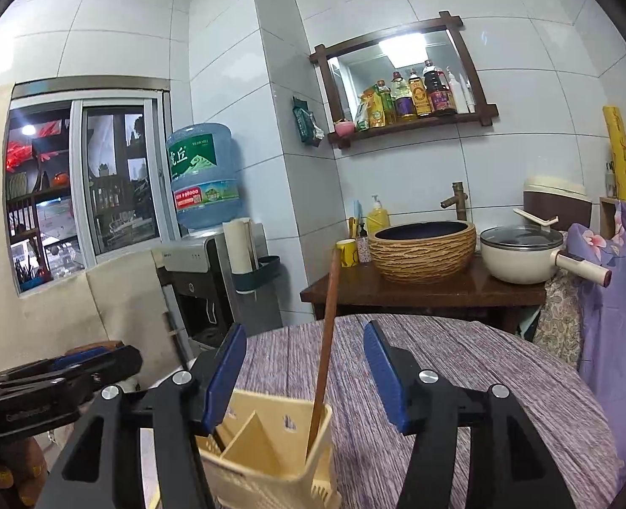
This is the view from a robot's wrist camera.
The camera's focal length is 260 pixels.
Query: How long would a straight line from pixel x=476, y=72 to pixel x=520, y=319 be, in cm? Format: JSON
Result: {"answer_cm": 97}
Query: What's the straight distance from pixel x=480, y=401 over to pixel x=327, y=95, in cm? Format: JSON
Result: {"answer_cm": 130}
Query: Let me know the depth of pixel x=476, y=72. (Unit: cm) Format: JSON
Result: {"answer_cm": 73}
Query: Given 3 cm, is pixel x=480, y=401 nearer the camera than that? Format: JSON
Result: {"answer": false}
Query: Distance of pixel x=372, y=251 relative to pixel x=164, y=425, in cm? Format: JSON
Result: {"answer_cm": 82}
